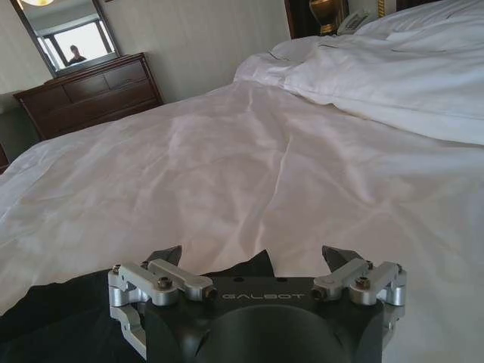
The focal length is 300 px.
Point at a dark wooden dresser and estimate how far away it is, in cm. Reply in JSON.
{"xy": [110, 91], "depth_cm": 268.7}
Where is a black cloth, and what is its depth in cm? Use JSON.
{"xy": [61, 323], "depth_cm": 30.0}
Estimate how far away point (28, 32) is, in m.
2.714
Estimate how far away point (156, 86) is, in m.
2.772
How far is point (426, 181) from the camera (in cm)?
36.2
